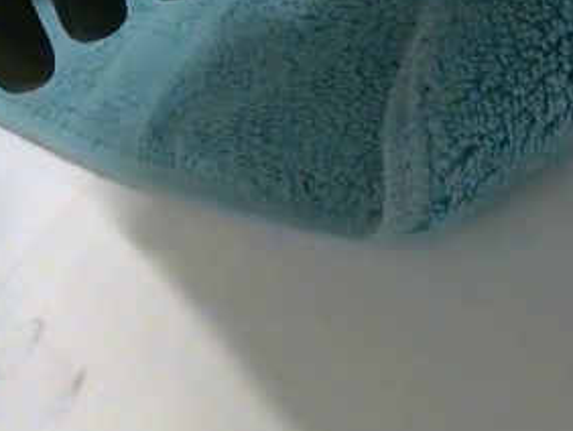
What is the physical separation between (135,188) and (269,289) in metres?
0.058

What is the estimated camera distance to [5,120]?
0.261m

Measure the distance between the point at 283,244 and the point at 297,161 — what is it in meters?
0.020

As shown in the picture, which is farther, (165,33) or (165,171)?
(165,33)

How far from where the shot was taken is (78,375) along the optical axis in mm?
184

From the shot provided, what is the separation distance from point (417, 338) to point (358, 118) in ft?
0.180

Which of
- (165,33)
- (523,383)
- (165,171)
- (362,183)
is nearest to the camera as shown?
(523,383)

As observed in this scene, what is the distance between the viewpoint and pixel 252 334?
0.163 metres

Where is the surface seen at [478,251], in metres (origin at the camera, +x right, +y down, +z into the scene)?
(0.035, 0.006, 0.145)

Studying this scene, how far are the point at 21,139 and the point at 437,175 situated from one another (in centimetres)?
15.7

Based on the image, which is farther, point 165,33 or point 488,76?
point 165,33

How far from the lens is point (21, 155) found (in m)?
0.247

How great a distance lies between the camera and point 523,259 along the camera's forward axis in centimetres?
14.0

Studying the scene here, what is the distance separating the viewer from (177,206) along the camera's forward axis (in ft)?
0.639

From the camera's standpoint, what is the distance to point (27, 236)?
22.3 cm

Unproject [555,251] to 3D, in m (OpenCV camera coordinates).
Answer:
(0.047, 0.006, 0.138)

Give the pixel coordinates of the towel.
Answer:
(462, 19)

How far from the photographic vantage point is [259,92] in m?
0.197
